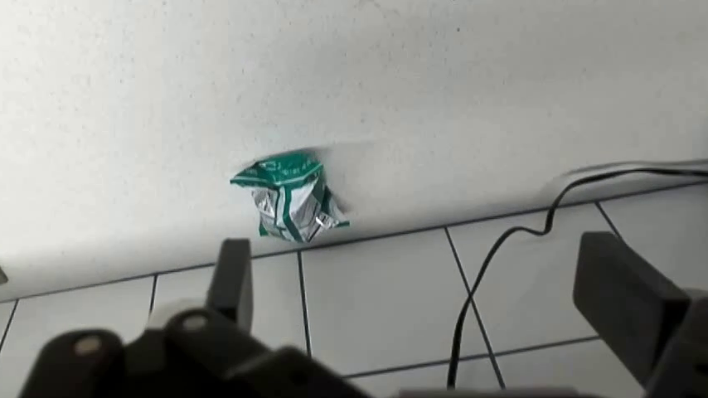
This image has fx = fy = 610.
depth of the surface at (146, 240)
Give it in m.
0.780 meters.

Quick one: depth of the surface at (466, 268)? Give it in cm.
78.5 centimeters.

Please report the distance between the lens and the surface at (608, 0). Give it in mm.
654 millimeters.

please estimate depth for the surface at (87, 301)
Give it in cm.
80.6 centimeters.

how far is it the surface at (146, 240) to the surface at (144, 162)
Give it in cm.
13.0 centimeters.

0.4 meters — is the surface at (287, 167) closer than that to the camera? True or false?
False.

